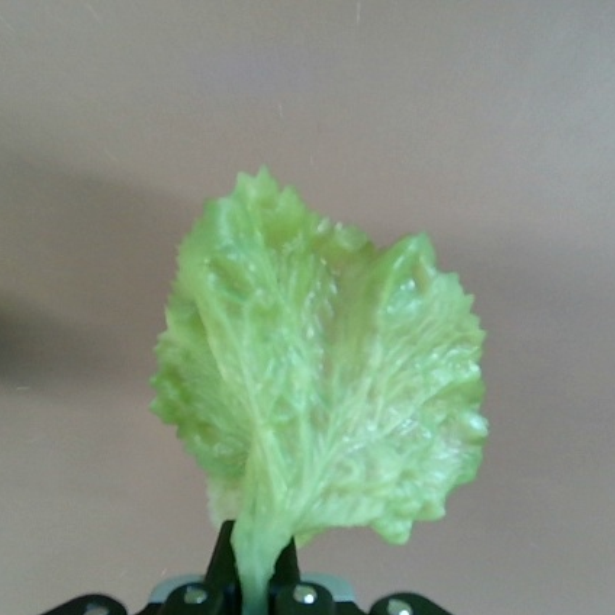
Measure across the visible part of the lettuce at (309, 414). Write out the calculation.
Real size ≈ 8.2 cm
Edges: (192, 454), (479, 357)
Size in pixels = √((479 - 192)² + (454 - 357)²) = 303 px
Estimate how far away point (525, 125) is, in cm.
25.8
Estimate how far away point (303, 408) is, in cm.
13.1
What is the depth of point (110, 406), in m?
0.304
